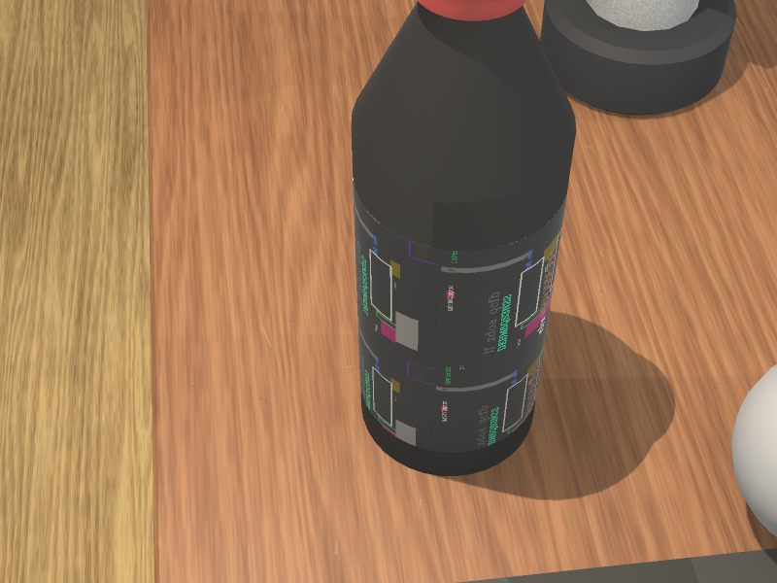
the spot at <454, 424> depth value: 39.0 cm
the spot at <62, 448> compared to the spot at <494, 444>, nearer: the spot at <494, 444>
the spot at <395, 167> vs the spot at <38, 54> nearer: the spot at <395, 167>
distance camera to the spot at <209, 70>: 55.4 cm
estimated depth of the spot at <340, 190>: 50.3 cm
straight-line distance the spot at <62, 448> to the spot at <209, 70>: 103.3 cm
